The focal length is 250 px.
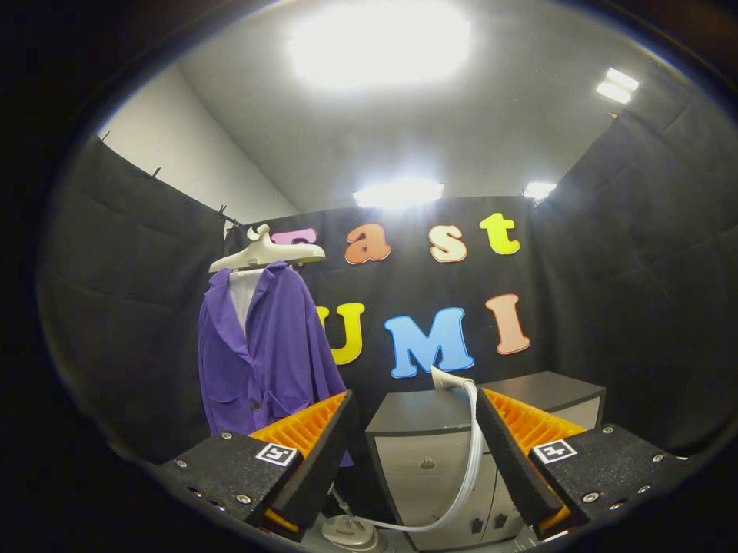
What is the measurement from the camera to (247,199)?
7.911 ft

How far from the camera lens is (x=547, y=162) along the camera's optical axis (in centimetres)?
231.0

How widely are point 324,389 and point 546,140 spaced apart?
127.99 inches

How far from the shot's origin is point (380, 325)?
42.60 inches

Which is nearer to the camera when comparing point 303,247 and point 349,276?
point 303,247

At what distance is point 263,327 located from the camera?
1.757ft

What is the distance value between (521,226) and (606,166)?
0.64m

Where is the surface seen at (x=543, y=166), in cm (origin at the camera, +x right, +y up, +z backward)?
(218.0, 172.5, -240.6)

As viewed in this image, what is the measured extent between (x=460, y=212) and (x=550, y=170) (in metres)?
2.59

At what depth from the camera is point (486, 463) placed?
326 mm

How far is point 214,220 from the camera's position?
1363 millimetres

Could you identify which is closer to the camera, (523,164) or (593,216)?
(593,216)

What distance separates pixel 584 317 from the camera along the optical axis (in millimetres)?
674

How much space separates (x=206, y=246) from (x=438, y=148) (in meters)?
2.55

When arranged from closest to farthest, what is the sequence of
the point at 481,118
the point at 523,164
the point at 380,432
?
the point at 380,432
the point at 481,118
the point at 523,164

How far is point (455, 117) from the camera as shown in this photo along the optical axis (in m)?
1.90

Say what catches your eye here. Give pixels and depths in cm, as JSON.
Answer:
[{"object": "cabinet", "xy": [423, 438], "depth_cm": 38.3}]

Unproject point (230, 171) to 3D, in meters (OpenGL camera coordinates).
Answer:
(-1.436, 1.181, -2.027)
